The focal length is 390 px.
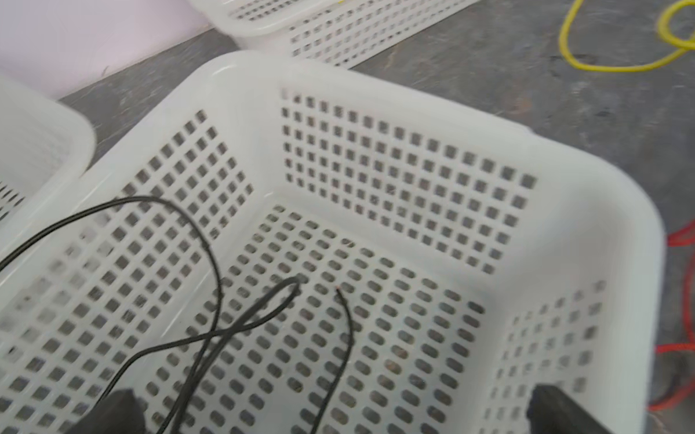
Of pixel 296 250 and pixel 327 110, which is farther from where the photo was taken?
pixel 296 250

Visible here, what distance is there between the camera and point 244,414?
0.240 m

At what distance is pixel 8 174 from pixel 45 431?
24.5 centimetres

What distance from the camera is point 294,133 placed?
27.0 cm

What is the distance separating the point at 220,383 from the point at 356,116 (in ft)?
0.580

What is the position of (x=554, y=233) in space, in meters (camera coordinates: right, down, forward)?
(0.107, 0.007, 0.210)

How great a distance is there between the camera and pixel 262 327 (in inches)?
10.33

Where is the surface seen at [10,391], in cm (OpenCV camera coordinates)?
(-17.4, 8.4, 19.7)

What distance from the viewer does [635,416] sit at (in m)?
0.139

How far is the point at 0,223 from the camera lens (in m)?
0.321

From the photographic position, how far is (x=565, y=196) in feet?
0.648

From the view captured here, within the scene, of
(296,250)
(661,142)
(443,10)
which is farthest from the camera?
(443,10)

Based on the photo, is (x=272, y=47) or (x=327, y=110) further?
(x=272, y=47)

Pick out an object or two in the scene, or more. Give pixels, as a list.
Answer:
- black cable (211, 336)

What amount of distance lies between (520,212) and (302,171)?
0.496ft

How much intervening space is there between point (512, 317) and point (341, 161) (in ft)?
0.454

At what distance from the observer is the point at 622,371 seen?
146mm

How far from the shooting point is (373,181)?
0.263m
